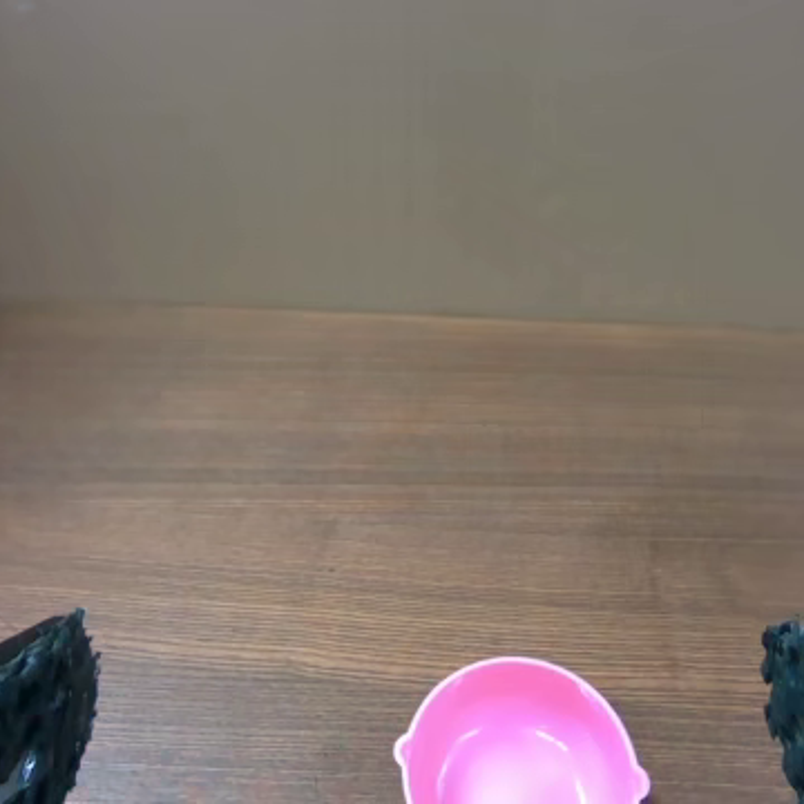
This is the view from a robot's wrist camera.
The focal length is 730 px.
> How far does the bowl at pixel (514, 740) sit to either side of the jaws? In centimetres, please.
The left-right offset of the bowl at pixel (514, 740) with respect to the end effector is 2.4 centimetres to the right.
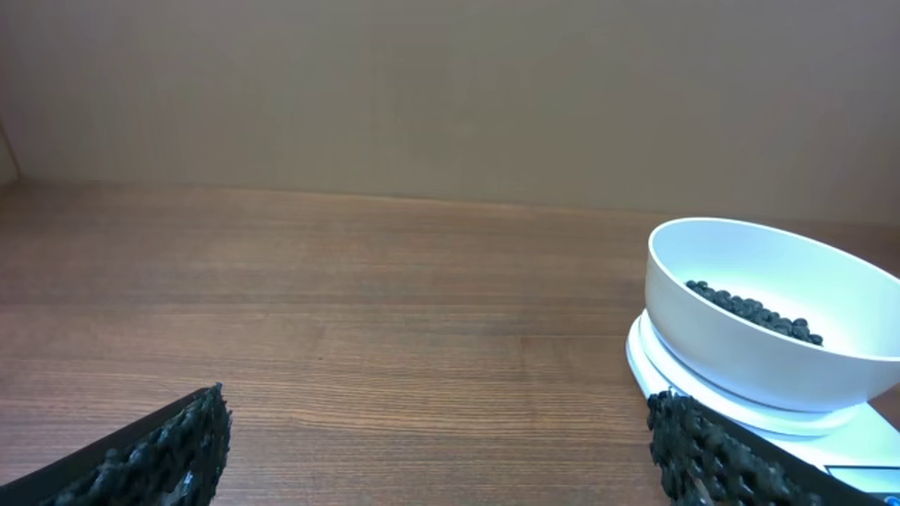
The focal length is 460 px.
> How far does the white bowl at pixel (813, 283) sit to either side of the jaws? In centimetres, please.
The left-right offset of the white bowl with respect to the end effector is 28.0 centimetres to the right.
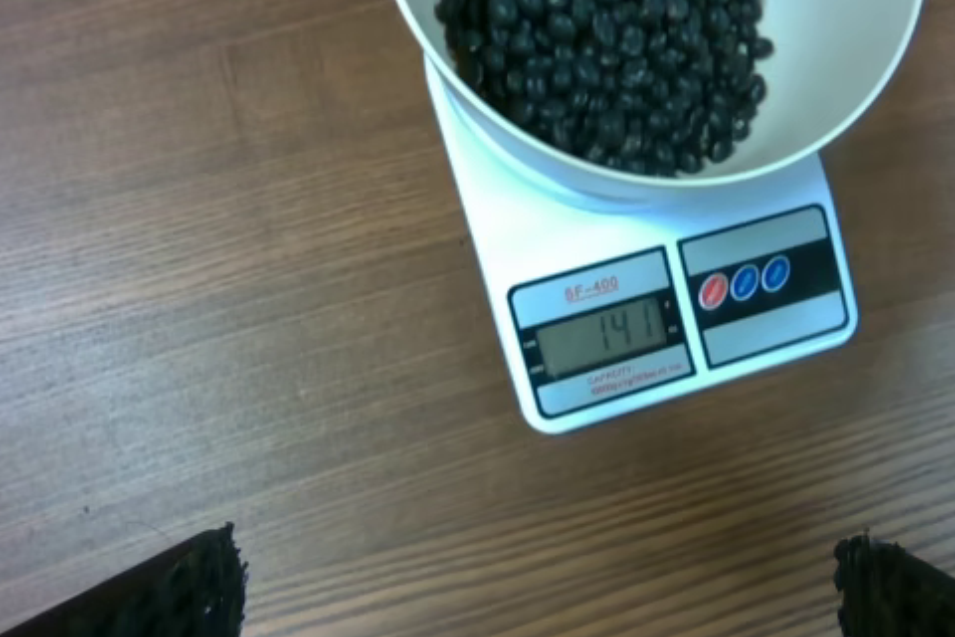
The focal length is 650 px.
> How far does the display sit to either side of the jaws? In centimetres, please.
The left-right offset of the display with respect to the end effector is 2.6 centimetres to the right.
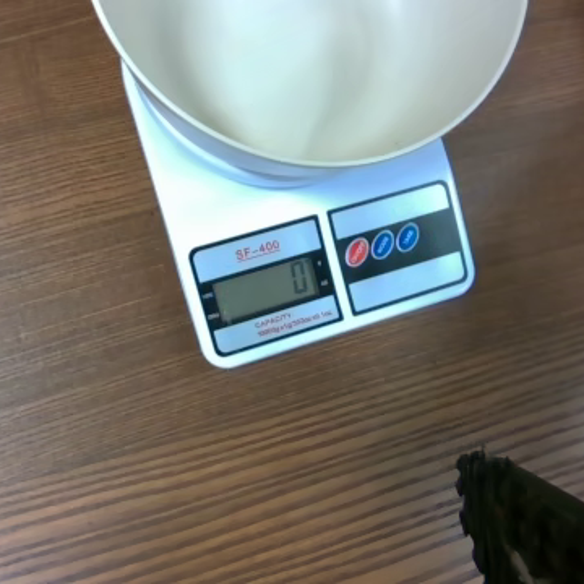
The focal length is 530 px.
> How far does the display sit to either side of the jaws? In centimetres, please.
The left-right offset of the display with respect to the end effector is 2.2 centimetres to the right.
